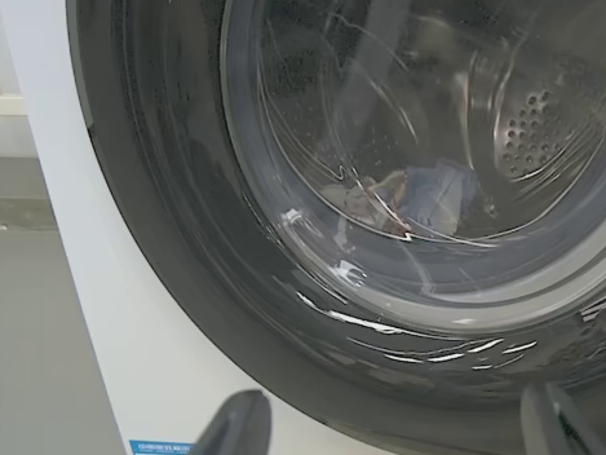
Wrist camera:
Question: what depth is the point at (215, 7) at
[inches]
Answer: 17.1

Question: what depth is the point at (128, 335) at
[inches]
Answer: 22.2

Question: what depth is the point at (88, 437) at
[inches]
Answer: 32.0

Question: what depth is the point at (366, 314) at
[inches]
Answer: 19.2

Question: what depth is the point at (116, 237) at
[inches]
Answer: 20.6

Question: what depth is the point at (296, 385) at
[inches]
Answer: 19.2

